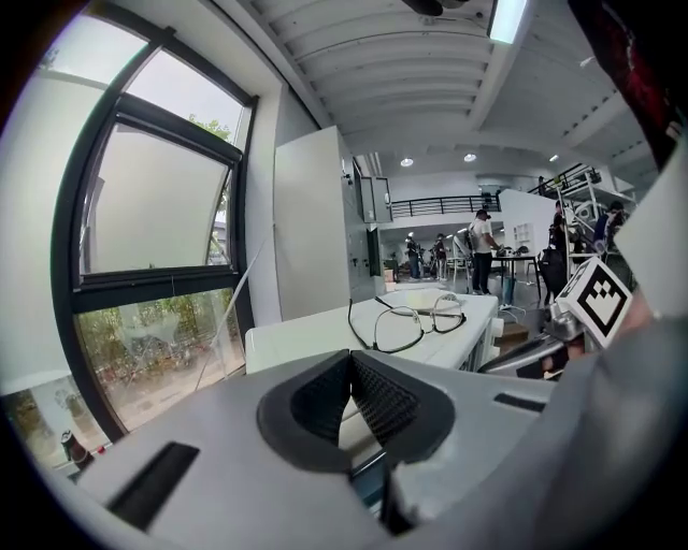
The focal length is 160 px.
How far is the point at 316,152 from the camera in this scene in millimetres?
746

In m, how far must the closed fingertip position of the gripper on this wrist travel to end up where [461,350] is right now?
0.113

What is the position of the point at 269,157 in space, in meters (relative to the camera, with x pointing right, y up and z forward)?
(-0.482, 0.713, 0.834)

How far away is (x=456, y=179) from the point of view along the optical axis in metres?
4.981

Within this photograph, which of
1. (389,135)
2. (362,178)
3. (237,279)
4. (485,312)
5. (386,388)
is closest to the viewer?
(386,388)

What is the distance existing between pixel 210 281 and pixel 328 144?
961 millimetres

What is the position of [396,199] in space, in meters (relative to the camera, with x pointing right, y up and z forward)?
(1.923, 2.797, 5.848)

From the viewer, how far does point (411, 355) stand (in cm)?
13.8

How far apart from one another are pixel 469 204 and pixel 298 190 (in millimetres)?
6865

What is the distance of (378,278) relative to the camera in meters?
1.628

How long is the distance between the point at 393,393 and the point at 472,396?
0.033 m

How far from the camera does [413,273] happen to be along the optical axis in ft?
18.066

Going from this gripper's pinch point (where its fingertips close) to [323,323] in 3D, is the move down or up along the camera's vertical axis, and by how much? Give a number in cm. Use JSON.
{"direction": "down", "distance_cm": 2.9}

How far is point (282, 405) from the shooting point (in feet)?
0.153

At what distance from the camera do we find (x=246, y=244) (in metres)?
0.919

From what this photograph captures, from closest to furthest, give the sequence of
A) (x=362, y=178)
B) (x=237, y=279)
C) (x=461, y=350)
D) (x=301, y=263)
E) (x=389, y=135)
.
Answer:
1. (x=461, y=350)
2. (x=301, y=263)
3. (x=237, y=279)
4. (x=362, y=178)
5. (x=389, y=135)

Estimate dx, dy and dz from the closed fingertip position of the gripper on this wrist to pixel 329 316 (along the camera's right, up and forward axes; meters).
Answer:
(-0.037, -0.025, 0.164)

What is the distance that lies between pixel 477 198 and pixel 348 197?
6839 mm

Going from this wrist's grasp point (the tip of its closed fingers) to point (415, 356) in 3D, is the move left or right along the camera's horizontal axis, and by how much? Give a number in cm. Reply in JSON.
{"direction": "right", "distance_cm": 5.7}

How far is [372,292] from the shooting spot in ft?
4.542

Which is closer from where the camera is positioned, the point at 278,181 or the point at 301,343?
the point at 301,343

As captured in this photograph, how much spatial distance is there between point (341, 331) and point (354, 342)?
1.49 inches

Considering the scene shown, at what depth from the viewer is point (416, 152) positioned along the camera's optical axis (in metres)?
4.733

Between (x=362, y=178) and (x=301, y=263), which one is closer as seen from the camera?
(x=301, y=263)

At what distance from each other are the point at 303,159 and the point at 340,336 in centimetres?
93.1

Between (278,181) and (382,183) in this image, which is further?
(382,183)

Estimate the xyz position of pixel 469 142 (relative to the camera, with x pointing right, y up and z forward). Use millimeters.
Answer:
(1585, 1670, 1454)
